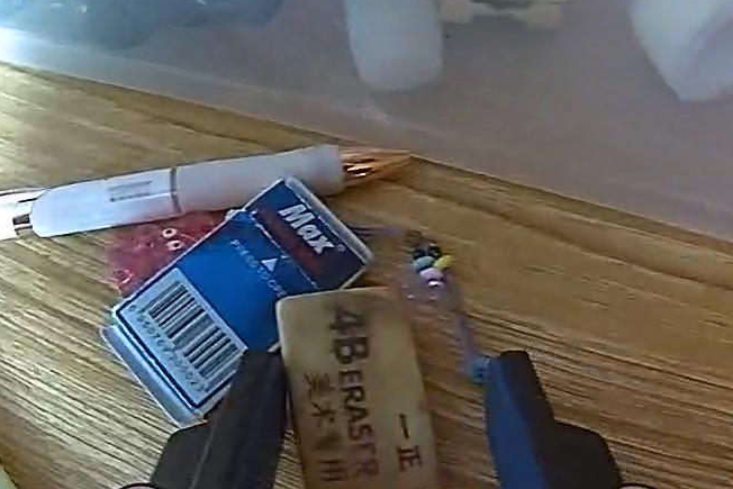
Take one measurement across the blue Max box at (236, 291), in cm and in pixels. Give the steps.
Physical size ~ 5.2 cm
Endpoints: (139, 380), (329, 209)
Apparent size = sqrt((329 - 139)**2 + (380 - 209)**2) = 256 px
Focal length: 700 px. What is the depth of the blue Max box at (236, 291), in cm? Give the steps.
Distance = focal length * physical size / apparent size = 700 * 5.2 / 256 = 14.2 cm
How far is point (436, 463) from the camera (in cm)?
11.4
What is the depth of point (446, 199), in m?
0.16
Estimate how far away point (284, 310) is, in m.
0.12
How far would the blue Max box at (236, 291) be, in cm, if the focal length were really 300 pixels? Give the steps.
Distance = focal length * physical size / apparent size = 300 * 5.2 / 256 = 6.1 cm
